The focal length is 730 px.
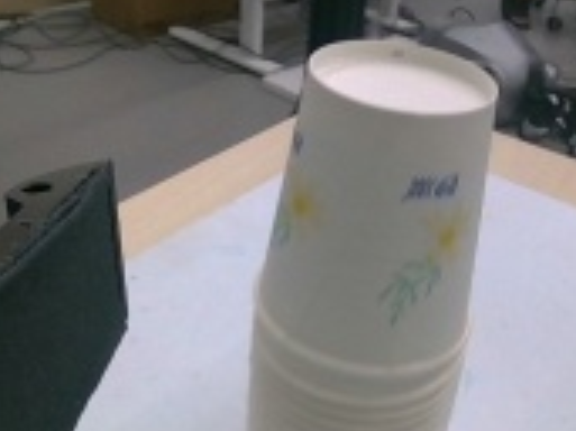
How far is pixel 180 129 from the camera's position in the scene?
196.0 centimetres

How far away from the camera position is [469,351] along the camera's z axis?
1.269 ft

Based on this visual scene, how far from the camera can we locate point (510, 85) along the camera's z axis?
1.906 meters

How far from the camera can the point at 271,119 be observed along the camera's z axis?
2.045 metres

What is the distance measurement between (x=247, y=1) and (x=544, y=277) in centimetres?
194.1

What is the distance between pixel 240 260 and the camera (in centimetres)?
44.2

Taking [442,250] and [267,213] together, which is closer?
[442,250]

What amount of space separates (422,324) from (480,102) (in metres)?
0.067

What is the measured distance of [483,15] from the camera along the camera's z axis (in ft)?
9.775

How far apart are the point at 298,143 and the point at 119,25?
2.517 m

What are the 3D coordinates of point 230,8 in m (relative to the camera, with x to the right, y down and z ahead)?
(-0.206, -0.767, 2.706)

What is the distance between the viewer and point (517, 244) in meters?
0.477

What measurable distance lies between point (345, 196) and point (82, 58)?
2285 mm

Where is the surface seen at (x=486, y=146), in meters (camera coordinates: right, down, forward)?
(0.055, -0.019, 0.200)

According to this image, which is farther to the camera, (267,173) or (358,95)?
(267,173)

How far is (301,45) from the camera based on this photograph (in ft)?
8.134

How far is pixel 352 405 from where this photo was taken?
8.78 inches

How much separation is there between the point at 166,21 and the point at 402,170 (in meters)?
2.495

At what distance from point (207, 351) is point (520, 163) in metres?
0.336

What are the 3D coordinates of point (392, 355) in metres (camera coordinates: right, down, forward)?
(0.031, 0.041, 0.214)

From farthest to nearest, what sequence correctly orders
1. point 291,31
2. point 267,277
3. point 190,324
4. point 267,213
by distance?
point 291,31, point 267,213, point 190,324, point 267,277

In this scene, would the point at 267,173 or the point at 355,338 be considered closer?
the point at 355,338

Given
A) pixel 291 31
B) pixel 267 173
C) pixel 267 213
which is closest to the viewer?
pixel 267 213
